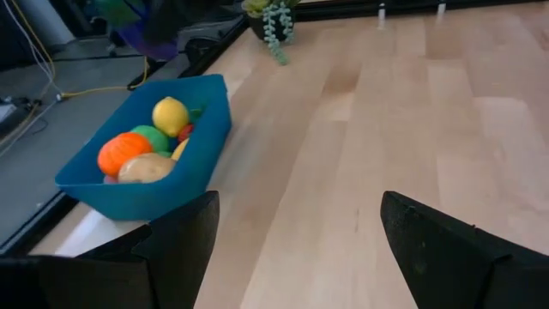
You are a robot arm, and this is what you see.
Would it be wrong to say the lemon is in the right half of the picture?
Yes
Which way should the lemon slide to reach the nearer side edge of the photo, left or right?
Left
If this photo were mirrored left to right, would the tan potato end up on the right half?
Yes
